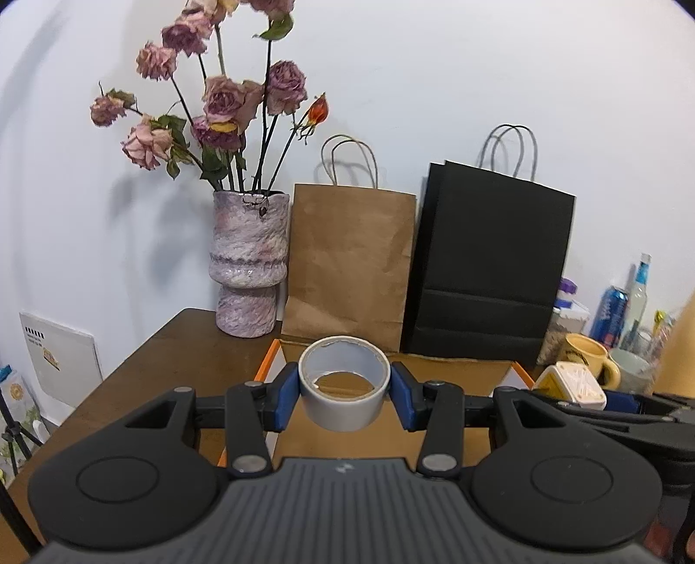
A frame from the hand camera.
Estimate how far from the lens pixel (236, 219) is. around 449 mm
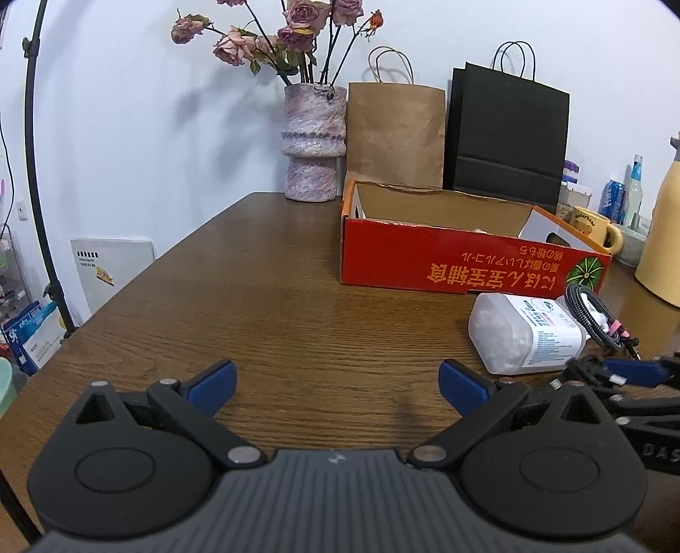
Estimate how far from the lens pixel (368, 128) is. around 595 mm
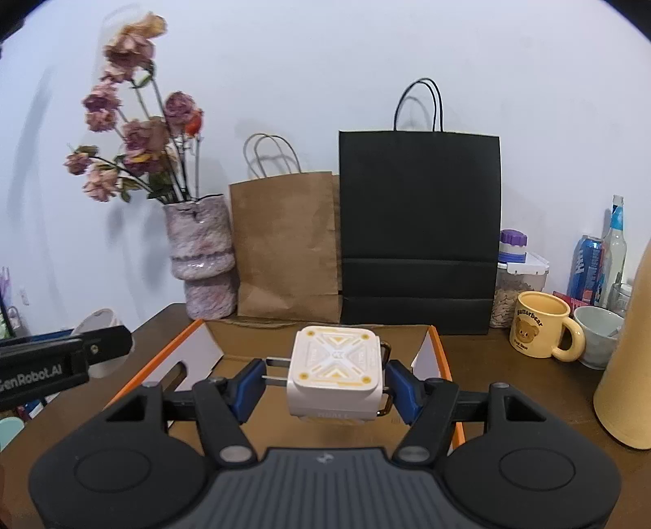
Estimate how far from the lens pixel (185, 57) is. around 465 mm
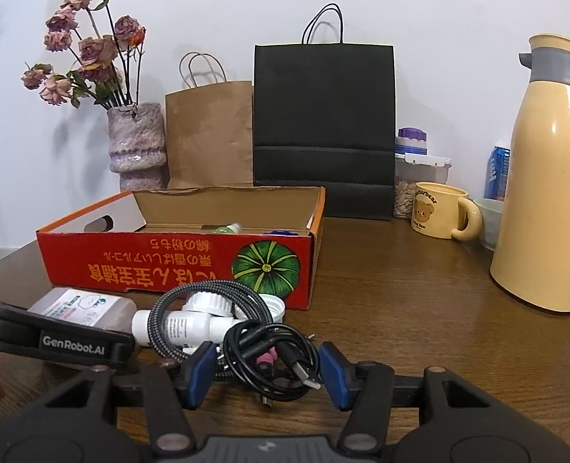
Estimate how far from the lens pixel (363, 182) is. around 549 mm
